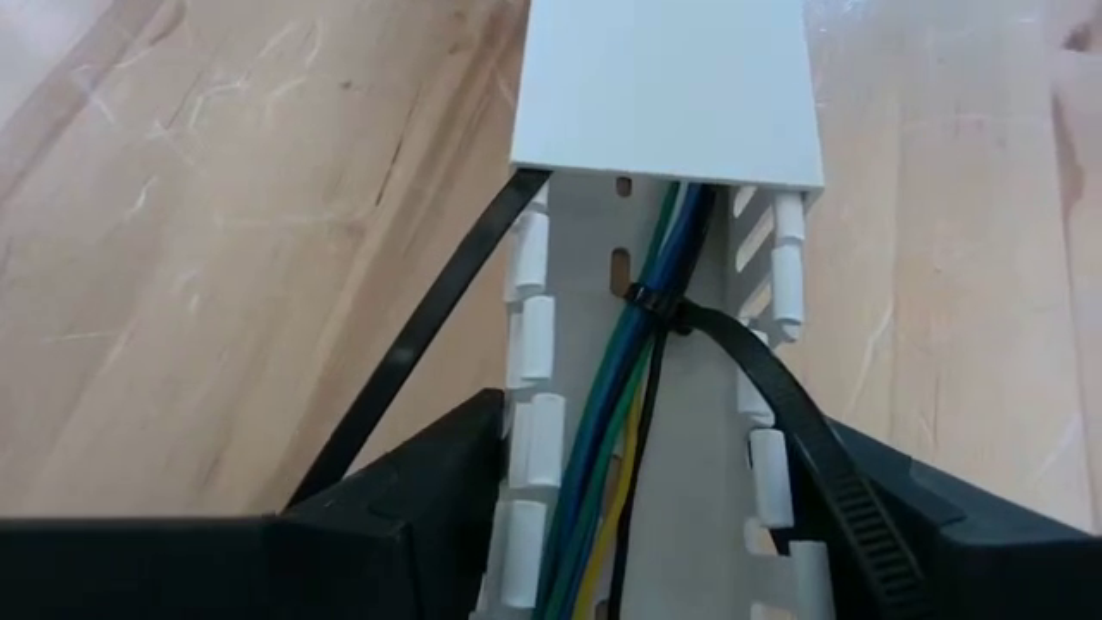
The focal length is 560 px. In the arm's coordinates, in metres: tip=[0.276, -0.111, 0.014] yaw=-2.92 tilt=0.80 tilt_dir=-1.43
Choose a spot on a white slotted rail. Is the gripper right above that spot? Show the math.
White slotted rail: at (531, 328)
Where the gripper would land: (599, 425)
Offset right in the image ~ -0.016 m
Offset up in the image ~ 0.007 m
Image right, in the arm's axes = (cos(yaw), sin(yaw)) = (cos(-2.92), sin(-2.92)) = (-0.976, -0.220)
Image up, in the arm's axes = (-sin(yaw), cos(yaw)) = (0.220, -0.976)
Move = offset right * image right + offset up * image up = -0.016 * (-0.976, -0.220) + 0.007 * (0.220, -0.976) = (0.017, -0.003) m
Target = tip + move = (0.276, -0.111) + (0.017, -0.003) = (0.293, -0.114) m
Distance to move = sqrt(0.017**2 + (-0.003)**2) = 0.017 m
Lined up (within 0.02 m)? 0.017 < 0.02, so yes
